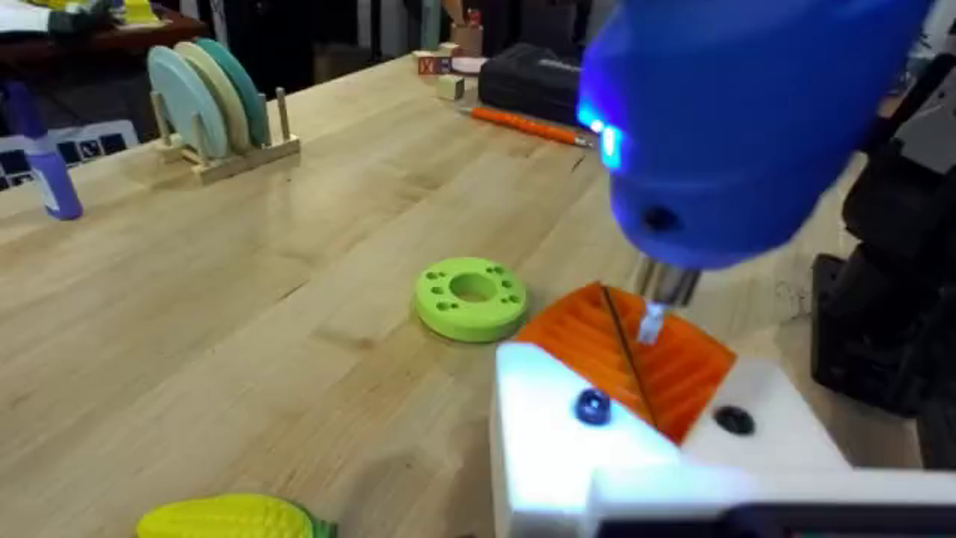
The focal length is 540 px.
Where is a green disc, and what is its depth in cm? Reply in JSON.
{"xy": [469, 292], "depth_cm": 44.8}
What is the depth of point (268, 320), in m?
0.406
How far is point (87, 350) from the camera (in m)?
0.366
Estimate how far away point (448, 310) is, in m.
0.409
